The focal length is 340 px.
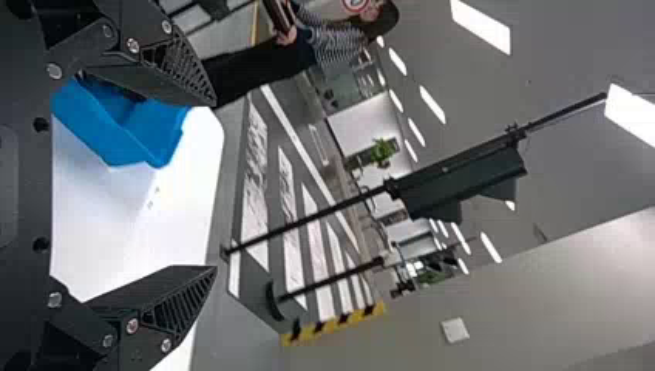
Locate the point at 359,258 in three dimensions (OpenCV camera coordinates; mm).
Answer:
(574, 1586, 7127)

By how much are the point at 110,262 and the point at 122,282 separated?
2.9 cm

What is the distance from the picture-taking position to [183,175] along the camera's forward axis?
0.636 meters

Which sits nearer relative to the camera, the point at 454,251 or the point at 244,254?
the point at 244,254

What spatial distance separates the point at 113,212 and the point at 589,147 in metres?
3.243

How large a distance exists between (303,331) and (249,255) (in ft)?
2.160

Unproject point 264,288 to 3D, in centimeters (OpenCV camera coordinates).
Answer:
(-49.7, 77.0, 247.8)

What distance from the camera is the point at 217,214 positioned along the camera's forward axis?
2.249 meters

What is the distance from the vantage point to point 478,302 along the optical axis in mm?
2023

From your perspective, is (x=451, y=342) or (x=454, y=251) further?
(x=454, y=251)

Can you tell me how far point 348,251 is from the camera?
6410 mm

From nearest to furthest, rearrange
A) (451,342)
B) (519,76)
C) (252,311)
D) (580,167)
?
(451,342) → (252,311) → (580,167) → (519,76)

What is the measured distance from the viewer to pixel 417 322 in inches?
81.79

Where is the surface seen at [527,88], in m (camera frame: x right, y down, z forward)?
(1.863, -0.910, 3.173)

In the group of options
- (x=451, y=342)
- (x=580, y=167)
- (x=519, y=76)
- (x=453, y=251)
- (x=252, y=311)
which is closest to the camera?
(x=451, y=342)

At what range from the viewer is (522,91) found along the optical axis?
10.705 ft

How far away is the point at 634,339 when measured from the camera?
5.353 ft

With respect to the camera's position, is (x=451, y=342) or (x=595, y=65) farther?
(x=595, y=65)

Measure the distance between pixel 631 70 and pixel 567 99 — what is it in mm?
655

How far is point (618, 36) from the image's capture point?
81.00 inches

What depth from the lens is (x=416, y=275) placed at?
7.080 m

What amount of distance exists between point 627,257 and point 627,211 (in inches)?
32.06

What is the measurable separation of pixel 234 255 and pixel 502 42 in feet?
9.836
